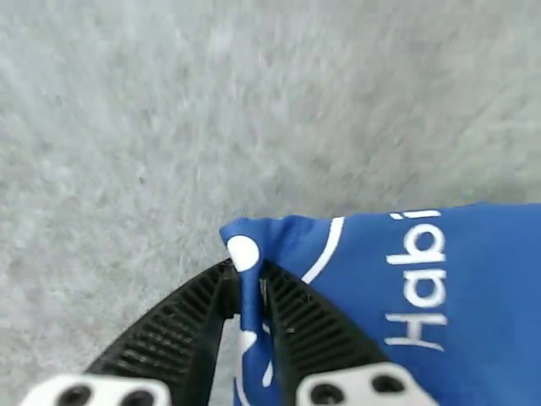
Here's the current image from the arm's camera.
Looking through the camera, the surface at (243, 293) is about 12.0 cm away.
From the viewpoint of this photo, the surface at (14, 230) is 14.1 cm away.
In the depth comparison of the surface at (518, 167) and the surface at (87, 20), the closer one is the surface at (87, 20).
